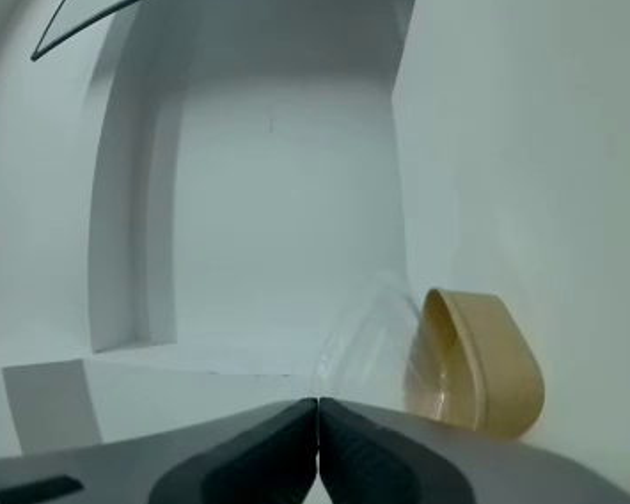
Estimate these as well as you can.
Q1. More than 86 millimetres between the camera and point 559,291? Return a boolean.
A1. true

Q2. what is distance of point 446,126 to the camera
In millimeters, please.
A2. 248 millimetres

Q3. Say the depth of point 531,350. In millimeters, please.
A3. 126 millimetres

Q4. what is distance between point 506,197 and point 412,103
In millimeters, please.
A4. 268 millimetres

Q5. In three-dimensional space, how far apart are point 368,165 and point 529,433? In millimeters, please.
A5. 630 millimetres

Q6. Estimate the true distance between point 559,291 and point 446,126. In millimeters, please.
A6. 205 millimetres

